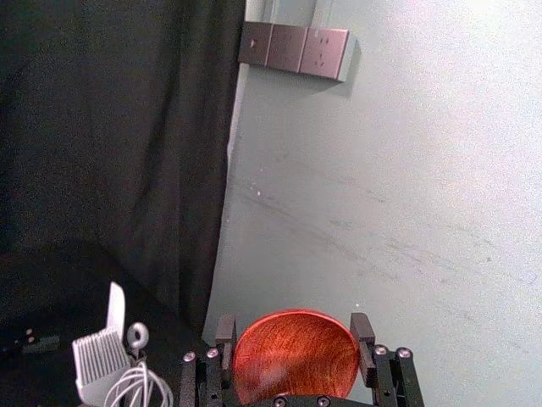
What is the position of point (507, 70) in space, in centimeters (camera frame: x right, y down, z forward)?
(36.0, -20.2, 50.1)

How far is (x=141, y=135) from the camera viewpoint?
75.4 centimetres

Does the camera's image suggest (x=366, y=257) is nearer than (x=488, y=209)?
No

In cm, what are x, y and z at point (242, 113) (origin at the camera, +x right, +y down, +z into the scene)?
(-6.9, -22.5, 82.4)

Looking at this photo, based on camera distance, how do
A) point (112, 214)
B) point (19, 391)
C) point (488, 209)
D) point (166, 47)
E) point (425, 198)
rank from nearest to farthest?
1. point (19, 391)
2. point (488, 209)
3. point (425, 198)
4. point (166, 47)
5. point (112, 214)

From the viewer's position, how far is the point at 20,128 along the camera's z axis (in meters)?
0.612

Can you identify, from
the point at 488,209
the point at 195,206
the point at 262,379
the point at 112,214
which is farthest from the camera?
the point at 195,206

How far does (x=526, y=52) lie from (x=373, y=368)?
568mm

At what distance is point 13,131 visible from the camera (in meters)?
0.607

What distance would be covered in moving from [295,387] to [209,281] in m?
0.864

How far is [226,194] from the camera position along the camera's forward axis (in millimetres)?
901

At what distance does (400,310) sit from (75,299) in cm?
62.8

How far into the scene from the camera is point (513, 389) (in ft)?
1.857

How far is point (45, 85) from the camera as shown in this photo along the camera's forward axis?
610 millimetres

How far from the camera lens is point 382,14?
596 mm

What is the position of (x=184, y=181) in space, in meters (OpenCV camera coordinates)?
(-0.220, -0.059, 0.851)

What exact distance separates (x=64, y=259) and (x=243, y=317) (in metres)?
0.478

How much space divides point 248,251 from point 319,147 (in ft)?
1.131

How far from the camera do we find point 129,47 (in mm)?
671

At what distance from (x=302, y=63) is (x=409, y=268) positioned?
466 mm

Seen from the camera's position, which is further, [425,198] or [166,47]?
[166,47]

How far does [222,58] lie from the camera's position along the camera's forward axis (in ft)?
2.541

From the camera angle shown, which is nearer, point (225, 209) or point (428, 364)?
point (428, 364)
